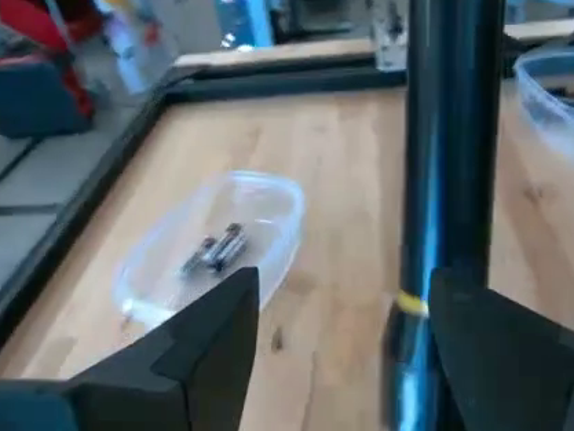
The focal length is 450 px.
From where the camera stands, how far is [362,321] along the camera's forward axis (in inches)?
12.15

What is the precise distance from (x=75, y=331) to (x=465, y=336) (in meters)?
0.332

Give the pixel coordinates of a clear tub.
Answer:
[219,247]

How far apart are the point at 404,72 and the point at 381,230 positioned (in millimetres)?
273

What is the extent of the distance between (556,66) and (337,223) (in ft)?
1.073

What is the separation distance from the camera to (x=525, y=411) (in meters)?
0.067

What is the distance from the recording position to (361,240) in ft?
1.226

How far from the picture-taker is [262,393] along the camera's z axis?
279 millimetres

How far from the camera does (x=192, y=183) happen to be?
18.95 inches

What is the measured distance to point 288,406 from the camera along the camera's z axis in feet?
0.883

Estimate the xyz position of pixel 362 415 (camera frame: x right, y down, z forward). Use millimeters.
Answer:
(44, 115, 257)

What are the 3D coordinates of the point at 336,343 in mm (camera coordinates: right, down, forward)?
(33, 85, 298)

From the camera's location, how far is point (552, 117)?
0.413 m

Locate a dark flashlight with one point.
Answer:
(449, 165)

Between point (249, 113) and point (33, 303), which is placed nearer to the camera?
point (33, 303)

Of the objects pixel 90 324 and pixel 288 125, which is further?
pixel 288 125

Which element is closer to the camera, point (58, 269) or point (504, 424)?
point (504, 424)

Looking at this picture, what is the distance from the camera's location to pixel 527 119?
0.462 meters

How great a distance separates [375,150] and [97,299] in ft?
0.994
